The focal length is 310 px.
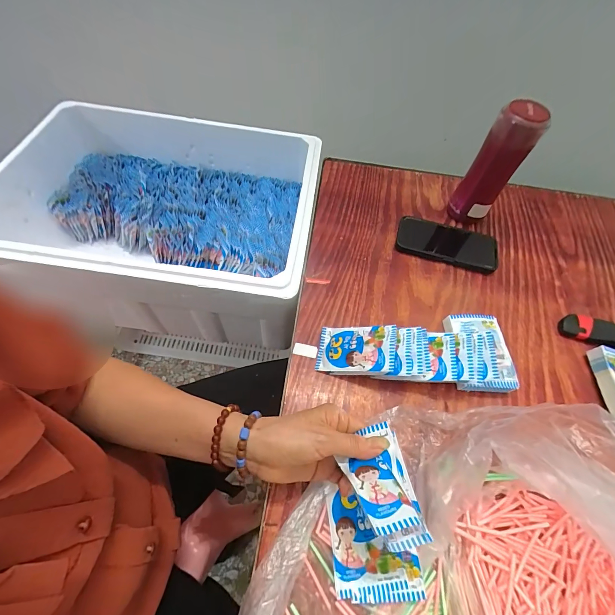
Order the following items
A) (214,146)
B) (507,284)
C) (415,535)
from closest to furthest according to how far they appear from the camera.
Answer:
(415,535) → (507,284) → (214,146)

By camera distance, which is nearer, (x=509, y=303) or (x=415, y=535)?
(x=415, y=535)

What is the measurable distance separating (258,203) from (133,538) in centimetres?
61.6

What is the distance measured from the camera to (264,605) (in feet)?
0.878

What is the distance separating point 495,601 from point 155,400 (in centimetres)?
37.3

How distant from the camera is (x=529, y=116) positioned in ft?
1.394

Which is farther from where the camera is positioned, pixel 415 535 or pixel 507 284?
pixel 507 284

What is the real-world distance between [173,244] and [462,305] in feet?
1.822

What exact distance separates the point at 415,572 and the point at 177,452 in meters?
0.254

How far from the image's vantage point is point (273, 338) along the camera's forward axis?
1.899 ft

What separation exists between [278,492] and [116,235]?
2.218 ft

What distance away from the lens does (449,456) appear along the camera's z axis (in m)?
0.341

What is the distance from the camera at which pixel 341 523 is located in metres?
0.323

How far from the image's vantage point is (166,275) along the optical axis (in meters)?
0.469

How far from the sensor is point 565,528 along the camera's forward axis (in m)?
0.318

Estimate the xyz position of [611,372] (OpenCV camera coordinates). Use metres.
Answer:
(0.403, 0.086, 0.412)

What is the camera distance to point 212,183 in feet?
2.432

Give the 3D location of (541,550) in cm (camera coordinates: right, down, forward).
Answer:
(23.3, 24.2, 31.0)

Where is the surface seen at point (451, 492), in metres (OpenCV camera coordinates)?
(0.139, 0.179, 0.300)

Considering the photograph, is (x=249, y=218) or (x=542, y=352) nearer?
(x=542, y=352)

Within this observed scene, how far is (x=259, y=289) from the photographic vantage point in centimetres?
47.0

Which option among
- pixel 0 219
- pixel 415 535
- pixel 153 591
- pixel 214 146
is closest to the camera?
pixel 415 535

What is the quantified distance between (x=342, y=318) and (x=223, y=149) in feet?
1.667
